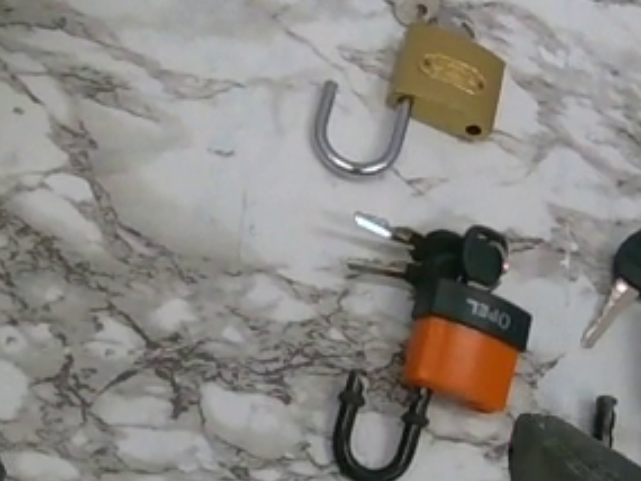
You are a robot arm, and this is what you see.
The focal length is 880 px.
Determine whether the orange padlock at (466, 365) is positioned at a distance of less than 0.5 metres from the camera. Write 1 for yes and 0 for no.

1

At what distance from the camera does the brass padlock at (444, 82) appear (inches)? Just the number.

15.3

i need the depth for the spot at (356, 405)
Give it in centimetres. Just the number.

32.5

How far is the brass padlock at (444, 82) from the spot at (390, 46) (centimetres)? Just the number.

3.5

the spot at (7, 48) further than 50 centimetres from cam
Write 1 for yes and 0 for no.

0

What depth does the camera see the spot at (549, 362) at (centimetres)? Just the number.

37.2

